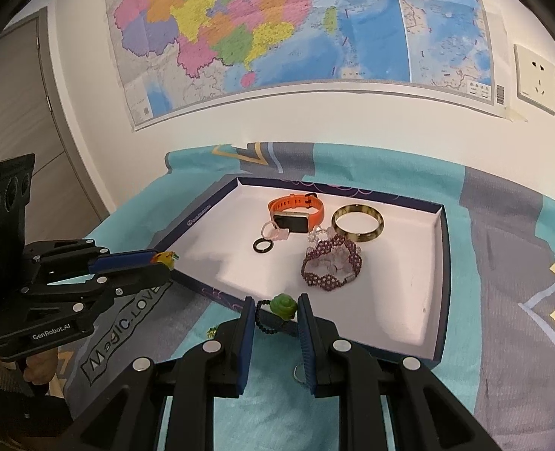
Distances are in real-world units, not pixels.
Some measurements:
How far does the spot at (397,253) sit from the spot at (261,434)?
20.5 centimeters
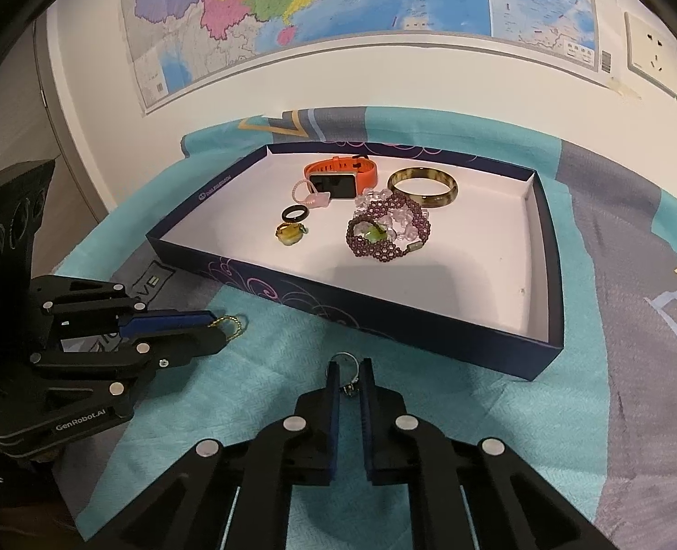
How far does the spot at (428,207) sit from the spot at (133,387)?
22.4 centimeters
